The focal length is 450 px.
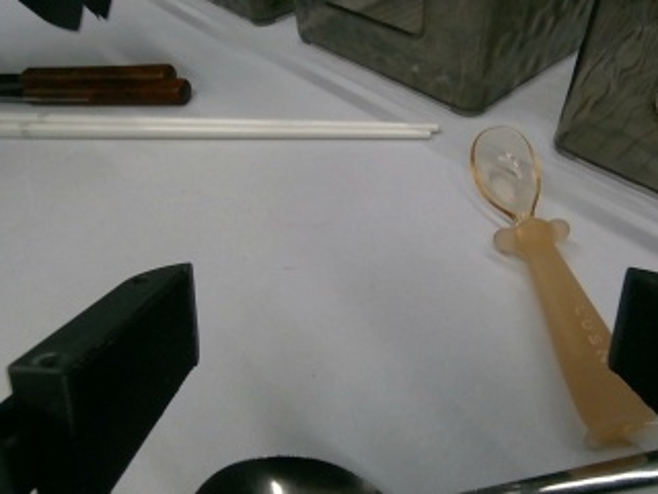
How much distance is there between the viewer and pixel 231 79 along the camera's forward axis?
0.276m

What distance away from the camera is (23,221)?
20.5 cm

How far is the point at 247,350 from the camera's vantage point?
14.8cm

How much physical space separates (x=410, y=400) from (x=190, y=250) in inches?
4.12

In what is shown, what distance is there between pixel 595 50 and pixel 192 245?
0.176 m

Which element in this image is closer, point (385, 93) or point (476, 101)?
point (476, 101)

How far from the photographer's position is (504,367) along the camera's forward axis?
0.134 metres

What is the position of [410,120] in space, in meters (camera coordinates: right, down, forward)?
(0.042, -0.065, 0.227)

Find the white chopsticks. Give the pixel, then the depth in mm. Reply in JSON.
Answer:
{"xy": [200, 128], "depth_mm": 236}

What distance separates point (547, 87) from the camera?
0.773 feet

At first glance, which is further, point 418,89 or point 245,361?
point 418,89

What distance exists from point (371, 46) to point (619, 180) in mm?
147

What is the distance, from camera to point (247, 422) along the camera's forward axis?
132 mm

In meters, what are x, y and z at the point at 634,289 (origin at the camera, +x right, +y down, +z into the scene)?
(0.058, 0.008, 0.080)

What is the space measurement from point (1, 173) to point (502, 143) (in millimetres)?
248

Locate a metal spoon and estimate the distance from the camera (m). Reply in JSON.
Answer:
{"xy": [276, 474], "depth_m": 0.112}

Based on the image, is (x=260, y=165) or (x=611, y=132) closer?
(x=611, y=132)

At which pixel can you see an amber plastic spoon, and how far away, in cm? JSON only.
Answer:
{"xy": [543, 274], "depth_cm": 14.6}

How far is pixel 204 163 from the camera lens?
8.68 inches

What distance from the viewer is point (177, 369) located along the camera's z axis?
82 mm
